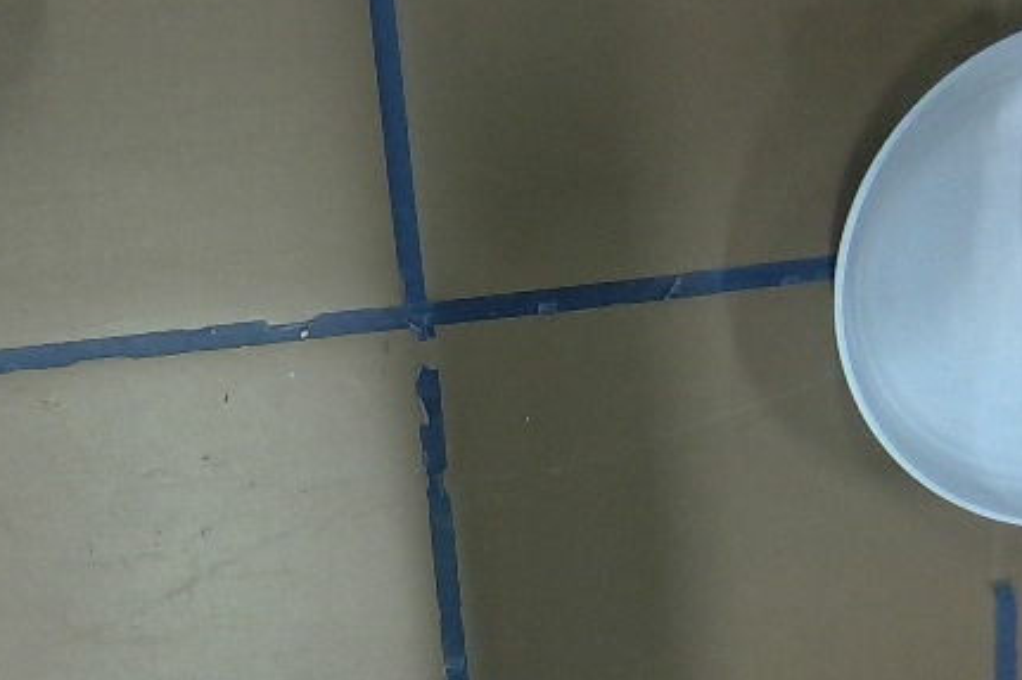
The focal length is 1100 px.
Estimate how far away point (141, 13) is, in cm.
43.2
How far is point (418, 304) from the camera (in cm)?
45.4
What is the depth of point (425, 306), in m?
0.454
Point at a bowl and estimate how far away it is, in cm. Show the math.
Pixel: (949, 330)
Opposite edges: (935, 87), (991, 517)
Span in the image = √((991 − 935)² + (517 − 87)²) = 434 px
Physical span ≈ 17.4 cm
Depth = focal length × physical span ÷ span in the image = 1100 × 17.4 ÷ 434 = 44.1 cm
